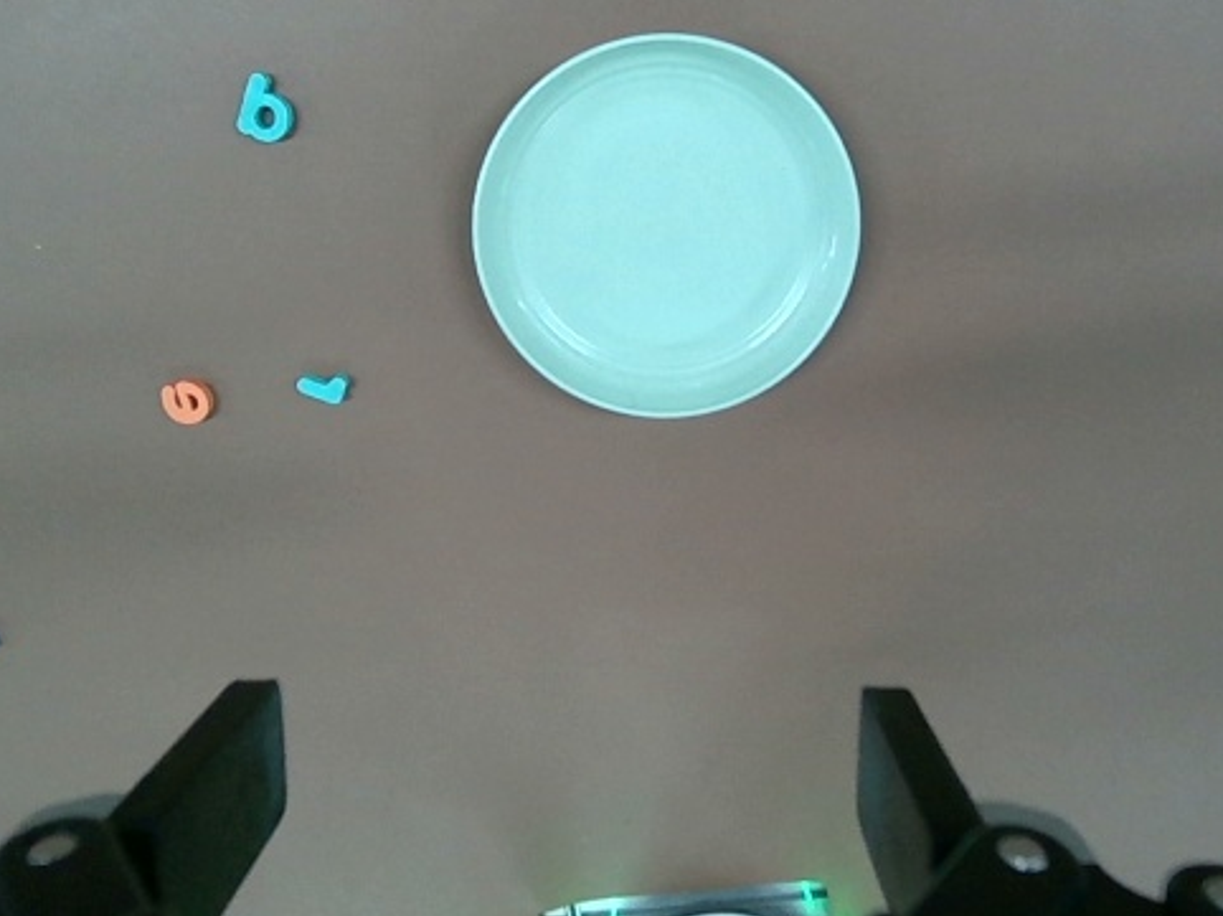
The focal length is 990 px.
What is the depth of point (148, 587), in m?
0.591
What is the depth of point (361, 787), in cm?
63.7
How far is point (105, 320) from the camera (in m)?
0.540
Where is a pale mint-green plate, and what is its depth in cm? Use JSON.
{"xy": [666, 227], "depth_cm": 52.4}
